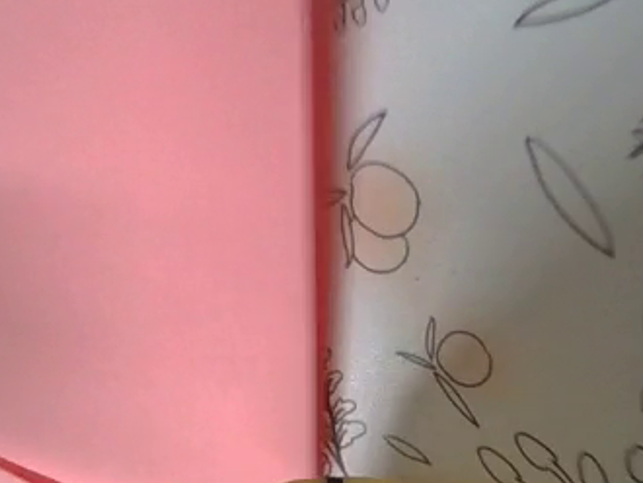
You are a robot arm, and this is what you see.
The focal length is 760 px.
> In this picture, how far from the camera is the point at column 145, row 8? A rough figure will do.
10 cm
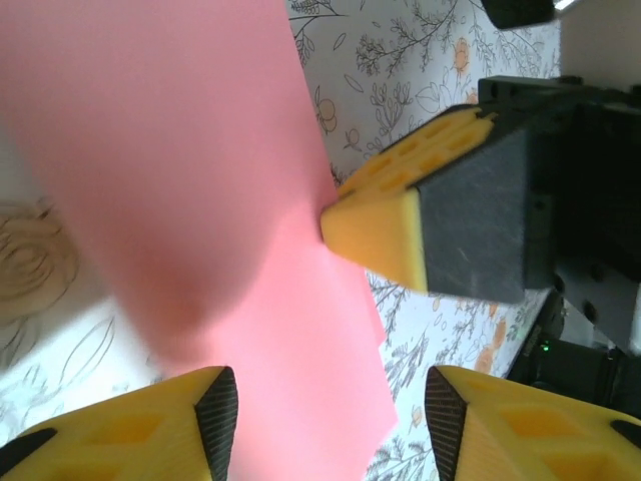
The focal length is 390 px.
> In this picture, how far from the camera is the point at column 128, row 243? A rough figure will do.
11 cm
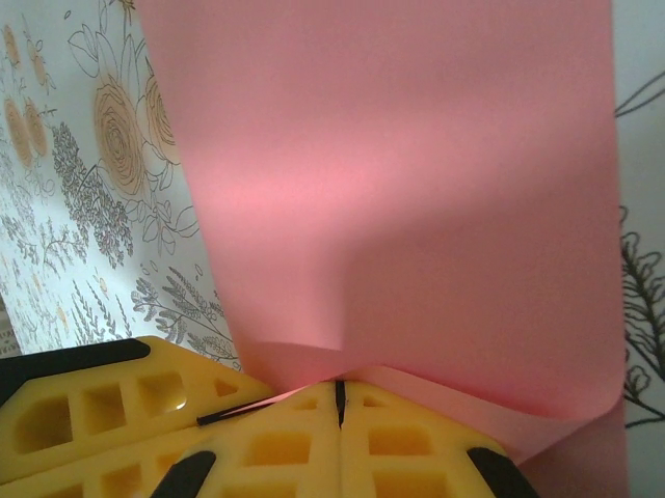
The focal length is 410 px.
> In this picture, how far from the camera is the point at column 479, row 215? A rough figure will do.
6 cm
